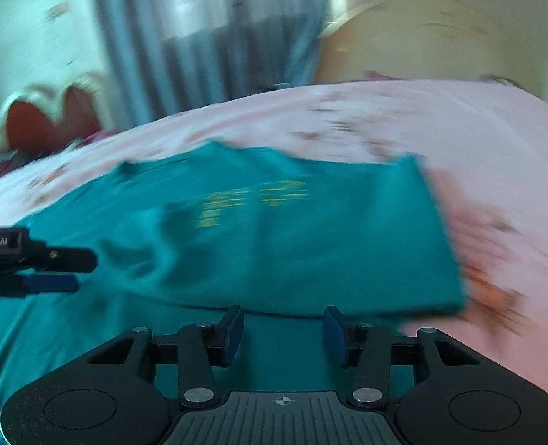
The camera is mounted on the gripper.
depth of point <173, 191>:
0.33 meters.
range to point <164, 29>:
1.23 meters.
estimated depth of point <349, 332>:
0.09 meters.
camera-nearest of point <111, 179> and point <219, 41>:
Point <111, 179>.
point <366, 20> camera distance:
1.27 meters.
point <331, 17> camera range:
1.27 meters.
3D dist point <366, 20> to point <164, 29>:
1.11 meters.
